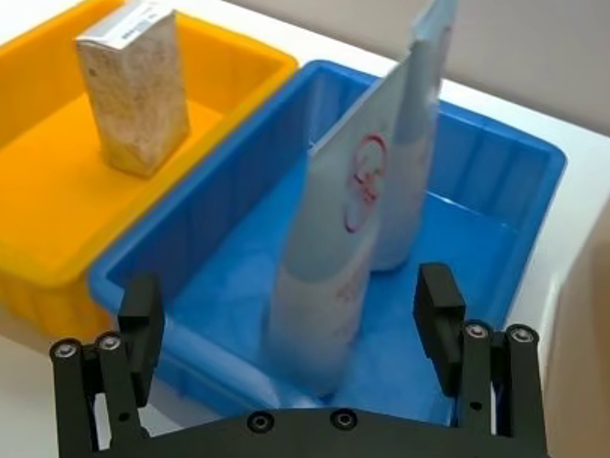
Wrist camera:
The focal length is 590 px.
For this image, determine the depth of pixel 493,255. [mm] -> It's roughly 396 mm from the lens.
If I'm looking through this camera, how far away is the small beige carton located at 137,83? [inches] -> Maybe 14.3 in.
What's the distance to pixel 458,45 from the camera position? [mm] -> Looks like 527 mm.
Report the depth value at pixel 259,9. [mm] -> Approximately 595 mm.
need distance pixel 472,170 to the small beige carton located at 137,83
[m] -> Looks like 0.226 m.
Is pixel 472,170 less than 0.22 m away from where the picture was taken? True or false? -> False.
